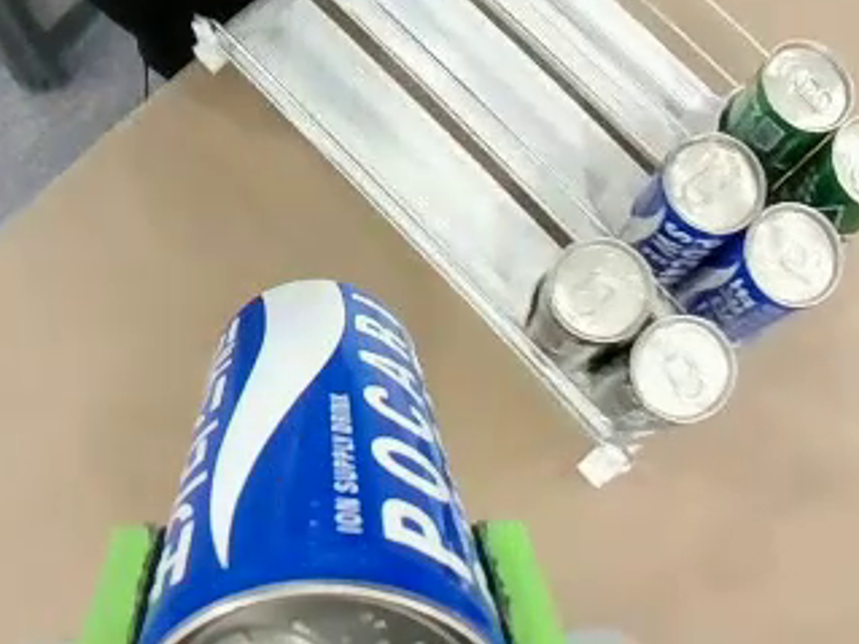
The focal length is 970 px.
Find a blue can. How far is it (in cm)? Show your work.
Position in the image: (701, 200)
Endpoints: (660, 173), (725, 238)
Span in pixels = sqrt((725 - 660)^2 + (238 - 173)^2) = 92 px
Actual span ≈ 4.4 cm
Depth = focal length * actual span / span in pixels = 970 * 4.4 / 92 = 46.4 cm
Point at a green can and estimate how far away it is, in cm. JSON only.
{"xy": [795, 101], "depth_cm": 45.0}
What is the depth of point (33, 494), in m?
0.58
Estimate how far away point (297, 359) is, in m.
0.17
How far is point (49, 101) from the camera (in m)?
1.62
